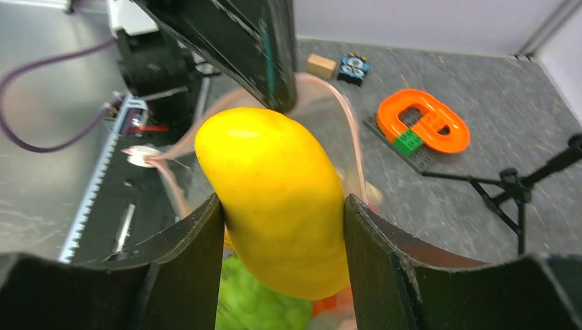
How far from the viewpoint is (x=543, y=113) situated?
1.871 feet

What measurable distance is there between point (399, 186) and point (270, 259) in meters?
0.36

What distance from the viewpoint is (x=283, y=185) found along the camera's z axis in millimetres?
124

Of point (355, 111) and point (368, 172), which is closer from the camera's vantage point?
point (368, 172)

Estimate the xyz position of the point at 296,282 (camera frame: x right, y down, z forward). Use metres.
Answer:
(0.003, 0.057, 0.144)

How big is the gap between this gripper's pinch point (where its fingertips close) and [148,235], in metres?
0.29

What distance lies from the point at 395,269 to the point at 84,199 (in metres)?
0.43

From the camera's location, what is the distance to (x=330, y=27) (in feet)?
2.22

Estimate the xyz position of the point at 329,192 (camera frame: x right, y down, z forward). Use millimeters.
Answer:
(18, 12, 134)

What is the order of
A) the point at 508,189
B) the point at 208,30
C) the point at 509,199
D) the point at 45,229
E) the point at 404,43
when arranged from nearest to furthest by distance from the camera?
the point at 208,30, the point at 45,229, the point at 508,189, the point at 509,199, the point at 404,43

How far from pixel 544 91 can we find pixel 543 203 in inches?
11.36

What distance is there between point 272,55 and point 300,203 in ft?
0.22

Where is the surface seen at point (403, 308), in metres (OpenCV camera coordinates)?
(0.026, 0.033, 0.068)

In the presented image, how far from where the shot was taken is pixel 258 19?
130mm

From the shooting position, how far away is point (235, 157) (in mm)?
122

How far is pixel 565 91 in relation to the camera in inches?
24.10

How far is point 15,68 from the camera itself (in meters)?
0.49

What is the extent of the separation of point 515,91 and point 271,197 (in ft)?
2.24

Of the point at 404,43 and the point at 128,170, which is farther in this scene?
the point at 404,43

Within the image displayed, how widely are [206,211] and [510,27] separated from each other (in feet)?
2.75

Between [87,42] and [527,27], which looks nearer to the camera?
[87,42]

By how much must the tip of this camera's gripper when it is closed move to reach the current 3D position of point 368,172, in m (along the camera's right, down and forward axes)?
(0.124, -0.007, 0.309)

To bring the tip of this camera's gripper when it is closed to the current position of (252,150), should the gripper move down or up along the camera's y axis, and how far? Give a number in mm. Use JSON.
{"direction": "up", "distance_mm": 23}

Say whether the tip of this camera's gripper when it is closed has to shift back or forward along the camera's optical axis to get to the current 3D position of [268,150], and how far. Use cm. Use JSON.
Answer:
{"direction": "back", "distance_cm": 2.7}

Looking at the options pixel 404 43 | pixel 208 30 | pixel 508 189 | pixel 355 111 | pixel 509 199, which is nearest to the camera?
pixel 208 30

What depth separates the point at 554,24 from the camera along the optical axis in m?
0.64

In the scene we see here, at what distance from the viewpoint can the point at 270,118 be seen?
130 millimetres
